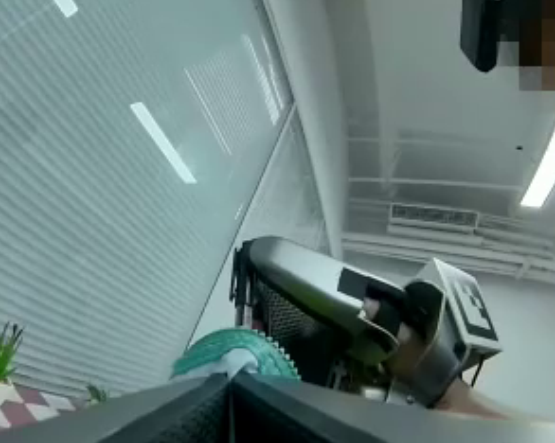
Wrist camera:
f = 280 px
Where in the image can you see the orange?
No orange visible.
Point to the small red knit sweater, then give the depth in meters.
Not found.
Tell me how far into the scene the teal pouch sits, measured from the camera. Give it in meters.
Approximately 0.11 meters.
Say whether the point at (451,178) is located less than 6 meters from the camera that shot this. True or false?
True.
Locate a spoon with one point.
No spoon in view.
